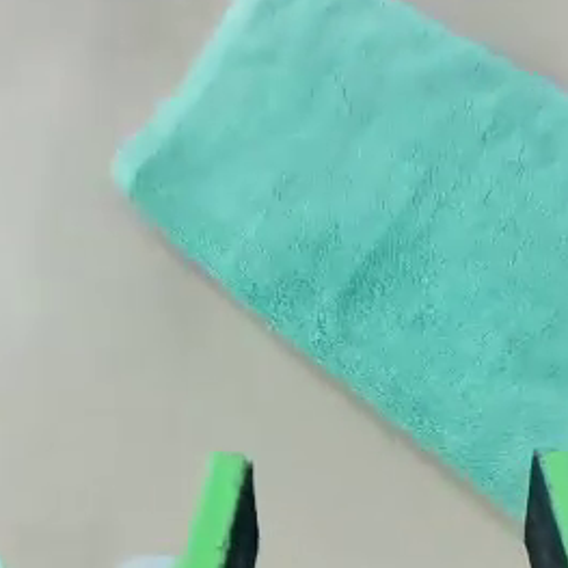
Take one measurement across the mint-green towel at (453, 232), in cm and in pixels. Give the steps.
Actual size ≈ 17.3 cm
Opposite edges: (349, 385), (553, 88)
Apparent size = sqrt((553 - 349)^2 + (385 - 88)^2) = 360 px
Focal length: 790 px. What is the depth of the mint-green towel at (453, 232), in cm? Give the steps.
Depth = focal length * actual size / apparent size = 790 * 17.3 / 360 = 38.0 cm
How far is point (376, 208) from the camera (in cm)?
38.5
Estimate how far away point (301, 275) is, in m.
0.396
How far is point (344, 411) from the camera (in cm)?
38.8
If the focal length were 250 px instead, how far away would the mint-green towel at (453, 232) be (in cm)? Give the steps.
Depth = focal length * actual size / apparent size = 250 * 17.3 / 360 = 12.0 cm
